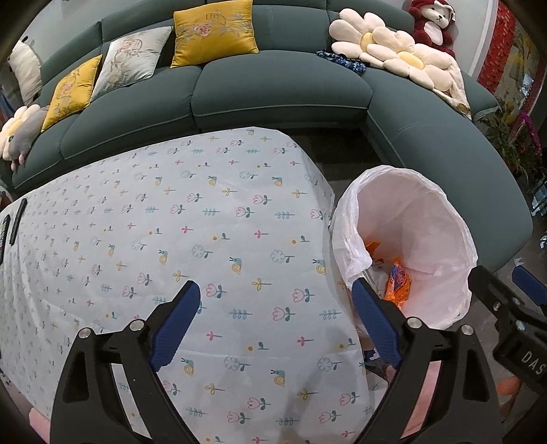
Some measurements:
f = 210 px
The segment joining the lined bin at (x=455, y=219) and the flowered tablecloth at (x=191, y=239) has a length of forty-one centimetres.
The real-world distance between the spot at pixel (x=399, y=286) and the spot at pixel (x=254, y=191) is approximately thirty-three centimetres.
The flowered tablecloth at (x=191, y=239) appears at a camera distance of twenty-five centimetres.
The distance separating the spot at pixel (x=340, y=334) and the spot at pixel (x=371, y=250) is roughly twenty-seven centimetres.
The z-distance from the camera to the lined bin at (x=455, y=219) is twenty-six centimetres.
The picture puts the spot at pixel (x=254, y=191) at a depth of twenty-nine centimetres.
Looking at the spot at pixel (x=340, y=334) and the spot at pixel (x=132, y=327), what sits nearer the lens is the spot at pixel (x=132, y=327).
